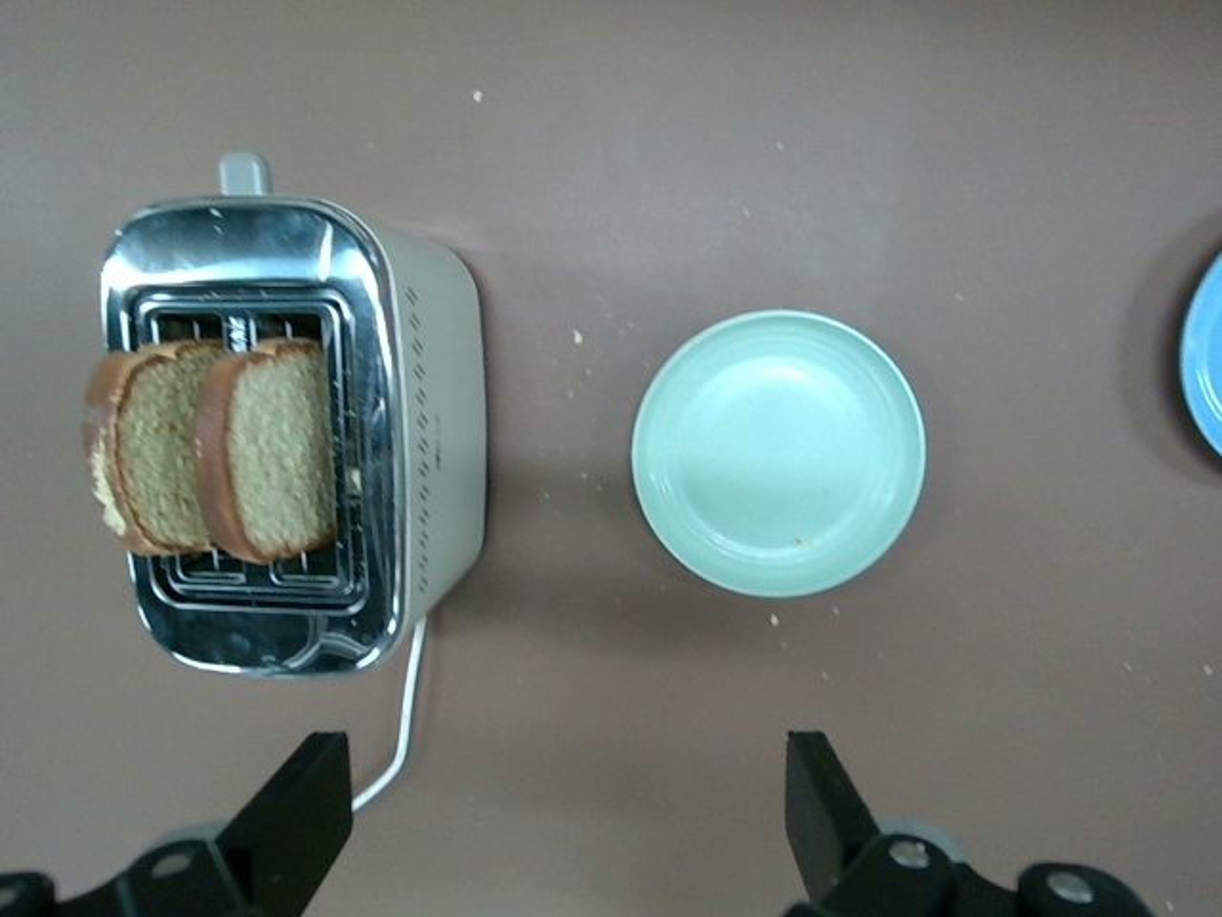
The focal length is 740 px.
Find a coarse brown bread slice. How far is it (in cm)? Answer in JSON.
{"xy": [264, 467], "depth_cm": 34.8}
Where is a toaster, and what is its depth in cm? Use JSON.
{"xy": [243, 266], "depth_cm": 35.4}
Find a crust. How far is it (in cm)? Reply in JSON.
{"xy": [214, 469], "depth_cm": 32.5}
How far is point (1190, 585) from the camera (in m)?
0.52
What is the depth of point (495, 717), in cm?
58.6
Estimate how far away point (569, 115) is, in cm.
50.2
